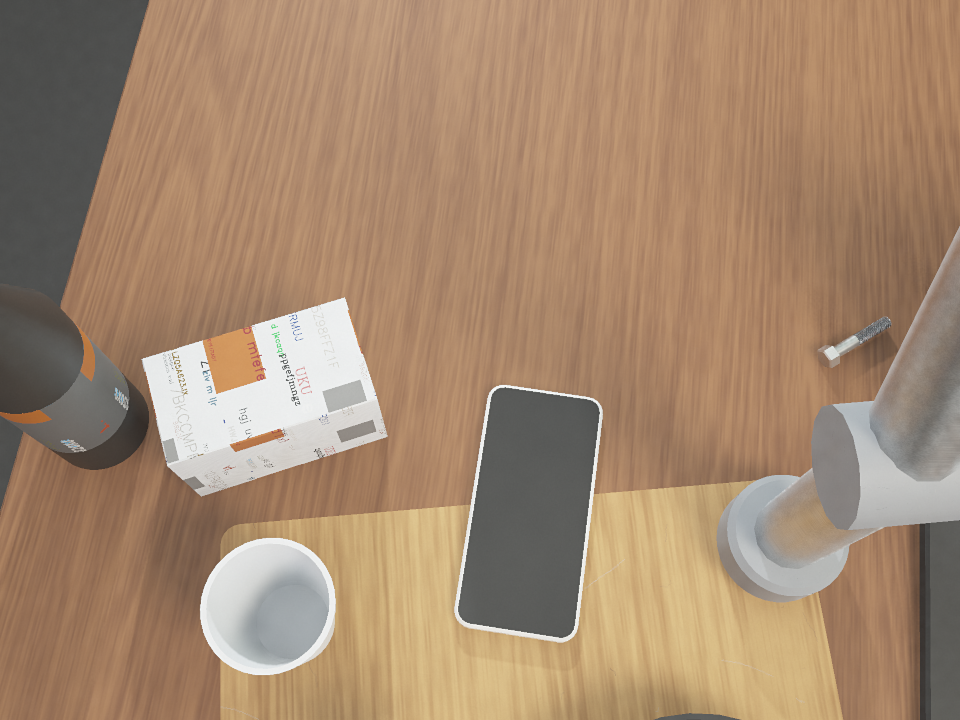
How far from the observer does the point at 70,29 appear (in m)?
1.691

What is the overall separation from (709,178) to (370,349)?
0.258 meters

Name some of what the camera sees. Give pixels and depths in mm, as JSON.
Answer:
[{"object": "box", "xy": [263, 398], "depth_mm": 565}, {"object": "bolt", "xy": [851, 342], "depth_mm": 650}]

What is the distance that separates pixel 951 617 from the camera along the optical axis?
590mm

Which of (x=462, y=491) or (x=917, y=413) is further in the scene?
(x=462, y=491)

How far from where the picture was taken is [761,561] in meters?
0.577

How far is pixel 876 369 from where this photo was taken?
0.654m

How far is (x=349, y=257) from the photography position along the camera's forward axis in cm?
67.9

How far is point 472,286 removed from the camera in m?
0.672

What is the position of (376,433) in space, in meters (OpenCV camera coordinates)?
(-0.062, 0.044, 0.622)

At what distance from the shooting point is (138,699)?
58.2cm

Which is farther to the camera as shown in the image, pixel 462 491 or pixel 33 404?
pixel 462 491

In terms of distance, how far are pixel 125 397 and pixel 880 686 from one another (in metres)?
0.463

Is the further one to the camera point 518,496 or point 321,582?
point 518,496

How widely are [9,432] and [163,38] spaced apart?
2.963 feet

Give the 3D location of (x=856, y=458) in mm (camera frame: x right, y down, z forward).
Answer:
(149, 39, 407)

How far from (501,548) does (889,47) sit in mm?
458

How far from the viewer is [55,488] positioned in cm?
62.4
